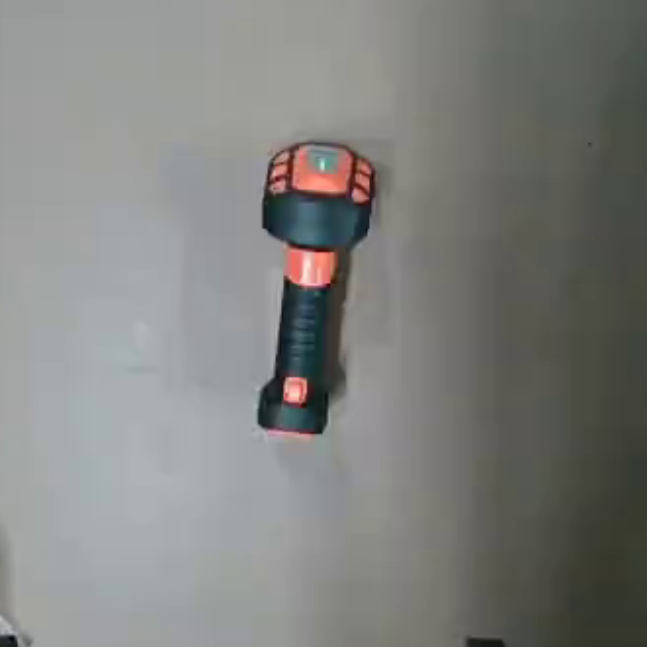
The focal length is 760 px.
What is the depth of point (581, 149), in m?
0.530
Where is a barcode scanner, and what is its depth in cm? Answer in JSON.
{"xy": [303, 298], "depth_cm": 50.0}
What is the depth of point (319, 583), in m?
0.608
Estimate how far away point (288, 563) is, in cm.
60.5
